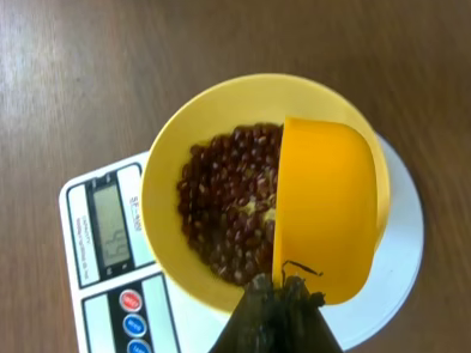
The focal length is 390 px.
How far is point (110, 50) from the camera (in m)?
0.314
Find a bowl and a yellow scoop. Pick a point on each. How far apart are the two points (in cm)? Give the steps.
Bowl: pixel (257, 98), depth ≈ 21.7 cm
Yellow scoop: pixel (326, 230), depth ≈ 10.9 cm
Gap in the image plane ≈ 5.8 cm
Depth gap = 21.7 - 10.9 = 10.8 cm
Total distance = sqrt(gap in the image plane^2 + depth gap^2) = sqrt(5.8^2 + 10.8^2) = 12.3 cm
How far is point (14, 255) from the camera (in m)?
0.264
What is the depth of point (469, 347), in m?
0.232
